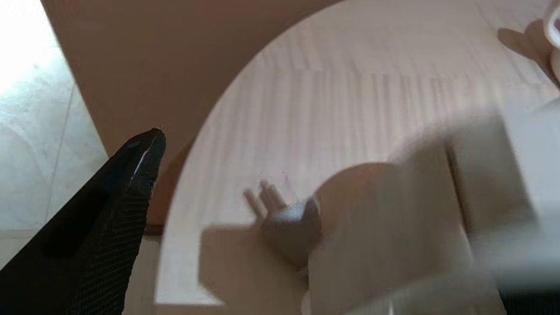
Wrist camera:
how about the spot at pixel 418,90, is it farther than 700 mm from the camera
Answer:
no
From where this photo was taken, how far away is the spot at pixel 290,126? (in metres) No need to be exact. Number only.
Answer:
0.29
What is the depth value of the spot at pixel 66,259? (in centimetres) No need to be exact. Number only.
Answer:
8
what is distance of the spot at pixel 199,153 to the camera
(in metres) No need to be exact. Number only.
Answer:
0.26
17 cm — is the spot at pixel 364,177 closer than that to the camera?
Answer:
no
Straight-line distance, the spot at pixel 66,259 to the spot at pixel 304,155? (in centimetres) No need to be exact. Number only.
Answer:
21
